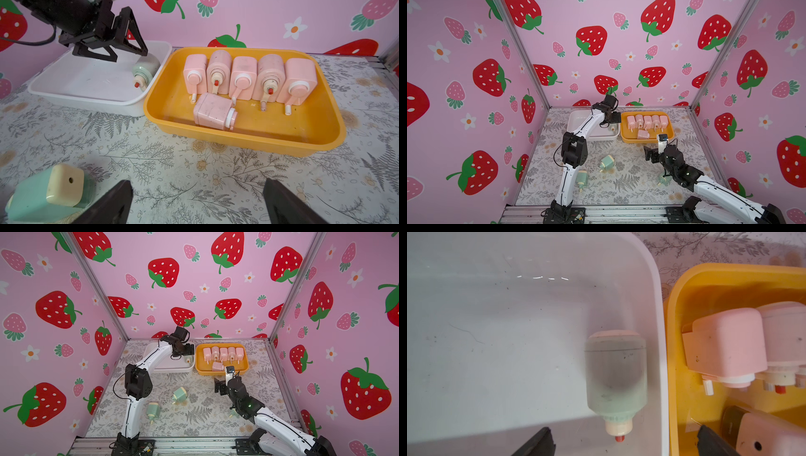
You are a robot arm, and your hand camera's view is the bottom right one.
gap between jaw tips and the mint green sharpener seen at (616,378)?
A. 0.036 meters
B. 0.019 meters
A
